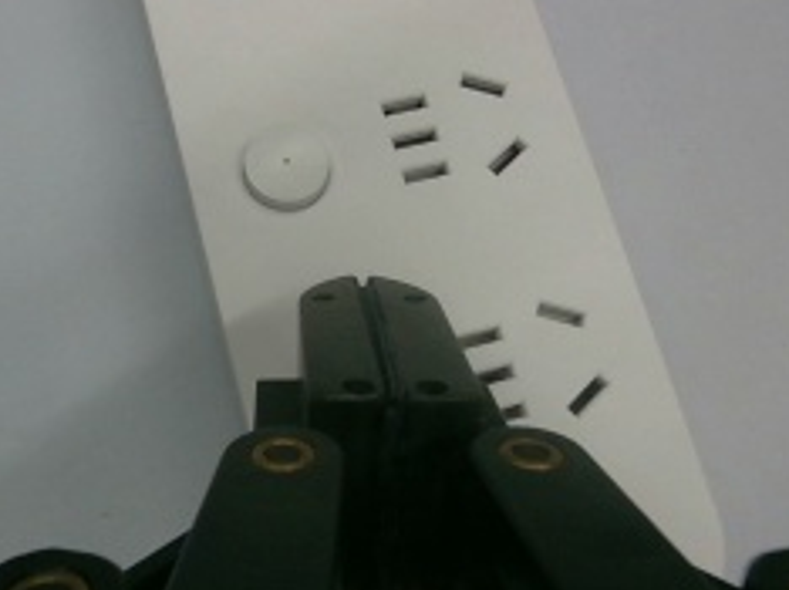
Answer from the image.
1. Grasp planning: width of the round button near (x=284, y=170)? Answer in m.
0.015 m.
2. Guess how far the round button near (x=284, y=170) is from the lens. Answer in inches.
4.9 in.
